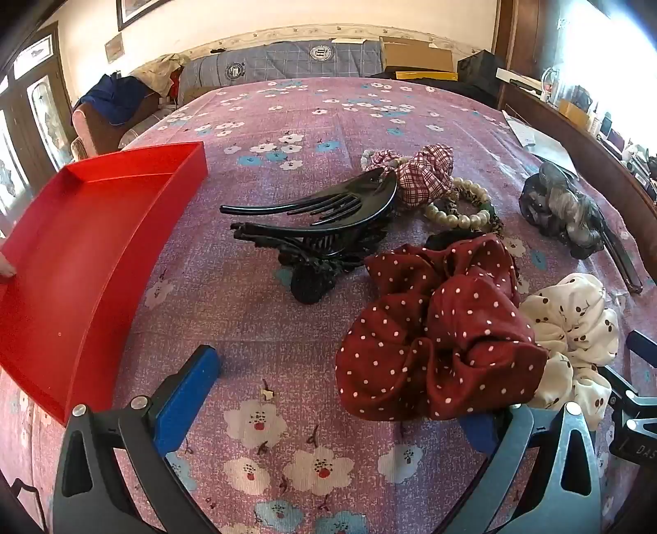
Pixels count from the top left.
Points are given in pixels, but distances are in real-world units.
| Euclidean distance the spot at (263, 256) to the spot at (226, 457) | 0.110 metres |
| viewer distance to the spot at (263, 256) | 0.146 metres |
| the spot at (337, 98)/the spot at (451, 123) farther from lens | the spot at (337, 98) |
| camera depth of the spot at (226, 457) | 0.081 metres |
